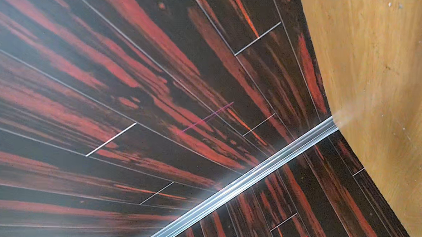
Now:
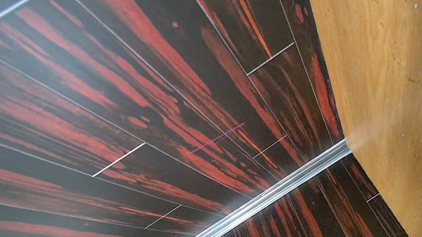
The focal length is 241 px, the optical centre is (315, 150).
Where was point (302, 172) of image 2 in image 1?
[291, 149]
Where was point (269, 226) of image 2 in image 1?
[261, 200]
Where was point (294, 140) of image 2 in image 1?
[283, 118]
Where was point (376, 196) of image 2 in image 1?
[361, 170]
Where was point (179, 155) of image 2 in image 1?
[171, 134]
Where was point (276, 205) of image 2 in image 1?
[266, 180]
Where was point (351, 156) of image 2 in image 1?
[338, 133]
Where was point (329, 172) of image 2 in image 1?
[316, 148]
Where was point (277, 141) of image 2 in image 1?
[266, 119]
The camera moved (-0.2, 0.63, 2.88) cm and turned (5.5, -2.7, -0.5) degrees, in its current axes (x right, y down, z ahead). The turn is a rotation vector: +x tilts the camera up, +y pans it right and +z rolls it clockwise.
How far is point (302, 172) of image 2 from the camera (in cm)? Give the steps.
In image 1: (291, 149)
Lens distortion: small
Without the rotation = (291, 149) rotated by (-5.5, 2.7, 0.5) degrees = (302, 172)
Parallax in x = 302 - 302 = 0 px, too small to triangulate
Estimated depth ~ 84.0 cm
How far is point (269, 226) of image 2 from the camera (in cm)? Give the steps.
In image 1: (261, 200)
Lens distortion: small, but non-square pixels can throw off triangulation
Estimated depth ~ 84.0 cm
